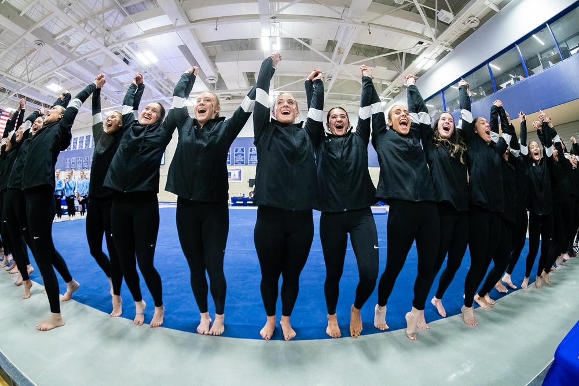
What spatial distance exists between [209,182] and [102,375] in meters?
1.28

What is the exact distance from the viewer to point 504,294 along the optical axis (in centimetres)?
271

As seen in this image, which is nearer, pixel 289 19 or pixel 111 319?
pixel 111 319

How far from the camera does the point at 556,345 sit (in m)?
1.69

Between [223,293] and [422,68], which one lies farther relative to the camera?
[422,68]

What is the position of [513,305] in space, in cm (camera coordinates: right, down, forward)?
(221, 112, 237)

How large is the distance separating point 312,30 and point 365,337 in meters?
9.97

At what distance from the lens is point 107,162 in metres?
2.15

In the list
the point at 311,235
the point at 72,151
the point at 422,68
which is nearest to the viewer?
the point at 311,235

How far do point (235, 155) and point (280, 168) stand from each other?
14.8 metres

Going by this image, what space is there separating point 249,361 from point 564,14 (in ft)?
36.0

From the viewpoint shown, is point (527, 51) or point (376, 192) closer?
point (376, 192)

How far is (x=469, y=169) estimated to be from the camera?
7.24ft

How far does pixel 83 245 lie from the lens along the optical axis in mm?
4609

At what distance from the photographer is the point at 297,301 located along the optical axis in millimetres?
2389

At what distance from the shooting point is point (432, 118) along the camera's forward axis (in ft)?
37.1

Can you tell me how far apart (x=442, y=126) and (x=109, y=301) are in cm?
360

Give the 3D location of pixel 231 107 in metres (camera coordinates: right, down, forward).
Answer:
(-3.79, -5.58, 15.58)

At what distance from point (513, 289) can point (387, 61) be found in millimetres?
11553

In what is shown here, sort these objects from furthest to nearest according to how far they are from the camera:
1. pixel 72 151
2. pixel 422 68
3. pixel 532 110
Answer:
1. pixel 72 151
2. pixel 422 68
3. pixel 532 110

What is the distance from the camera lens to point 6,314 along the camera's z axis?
210 cm

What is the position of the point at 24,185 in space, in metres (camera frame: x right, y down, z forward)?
(-2.22, -0.06, 2.00)

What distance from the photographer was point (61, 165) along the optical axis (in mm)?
18516
